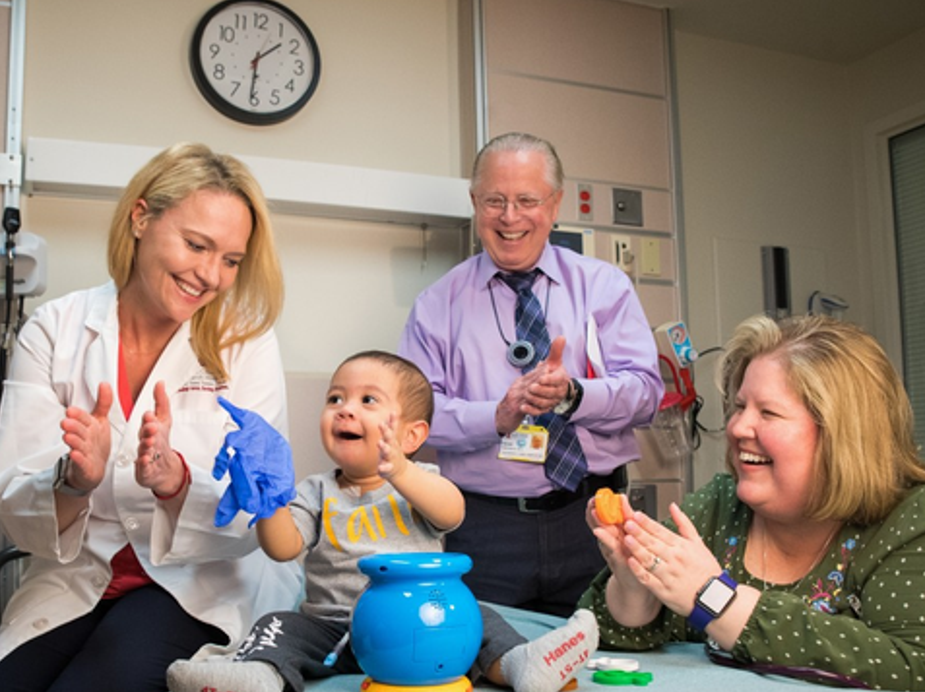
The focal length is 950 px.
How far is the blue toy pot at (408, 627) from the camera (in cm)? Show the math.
Opposite edges: (416, 552), (416, 686)
Physical size: about 17.3 cm
Size in the image = 686 - 552 = 134 px
Distance from the camera = focal length * physical size / size in the image = 950 * 17.3 / 134 = 122.6 cm
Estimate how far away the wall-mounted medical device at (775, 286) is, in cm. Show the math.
Opposite edges: (774, 245), (778, 319)
Physical size: about 32.6 cm
Size in the image = sqrt((778 - 774)^2 + (319 - 245)^2) = 74 px
Distance from the camera = focal length * physical size / size in the image = 950 * 32.6 / 74 = 418.5 cm
